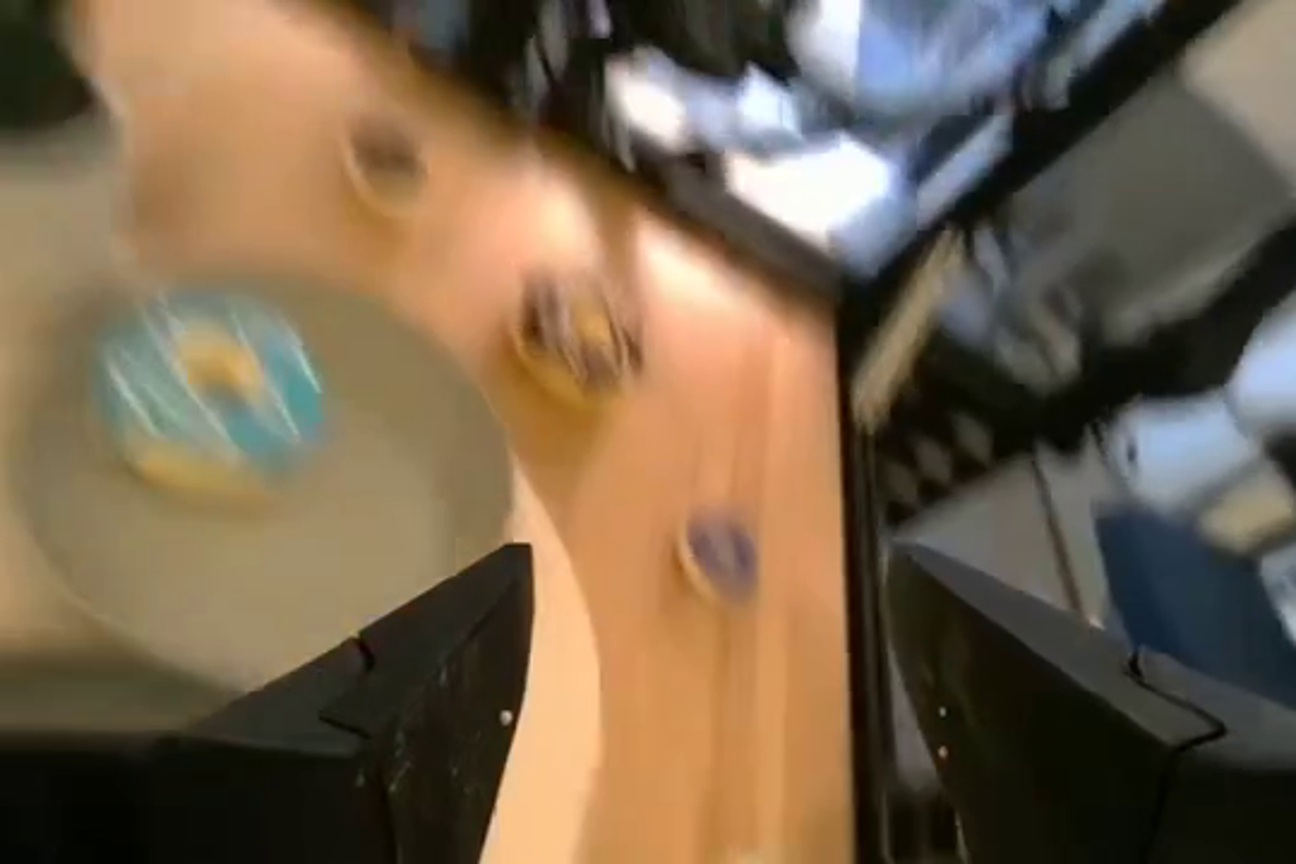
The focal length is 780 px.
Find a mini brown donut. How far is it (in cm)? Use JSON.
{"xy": [574, 327], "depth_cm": 47.2}
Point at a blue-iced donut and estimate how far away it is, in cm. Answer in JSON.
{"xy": [207, 385], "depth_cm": 31.2}
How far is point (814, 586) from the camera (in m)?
0.496
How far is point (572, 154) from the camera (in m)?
0.614
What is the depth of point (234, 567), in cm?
29.7
